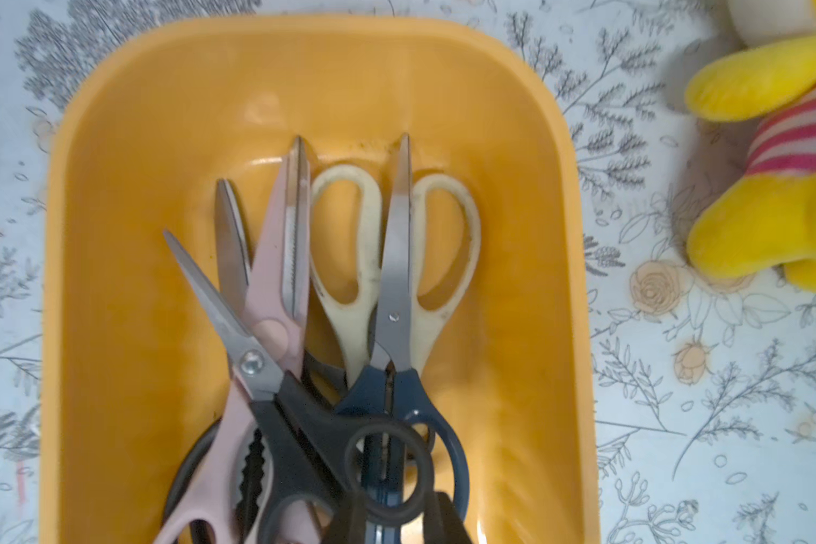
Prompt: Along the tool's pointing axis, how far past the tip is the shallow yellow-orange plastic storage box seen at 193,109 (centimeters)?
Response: Approximately 8.5 cm

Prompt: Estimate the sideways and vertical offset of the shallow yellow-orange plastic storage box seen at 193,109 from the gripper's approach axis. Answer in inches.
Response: 3.0 in left / 3.5 in up

